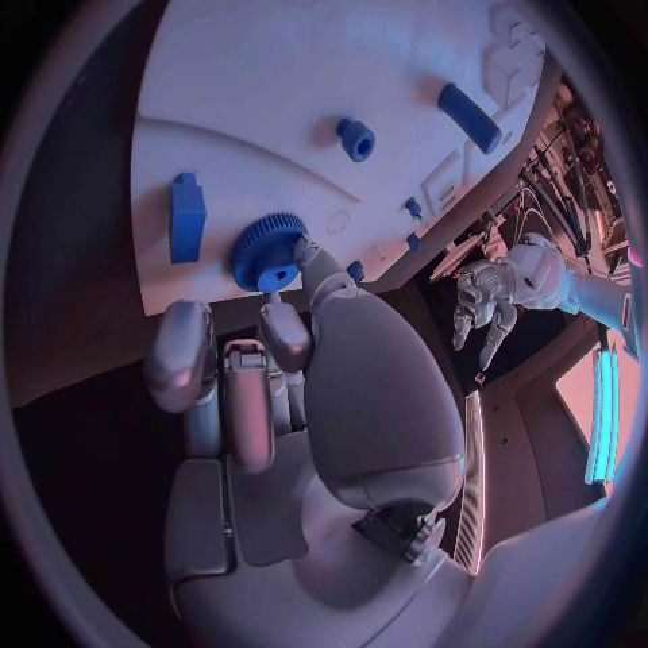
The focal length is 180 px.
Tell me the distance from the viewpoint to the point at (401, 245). about 11.2 inches
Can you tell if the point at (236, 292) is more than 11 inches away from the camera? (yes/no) no
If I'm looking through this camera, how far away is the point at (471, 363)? about 74.9 inches
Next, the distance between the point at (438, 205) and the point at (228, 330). about 12.3 inches
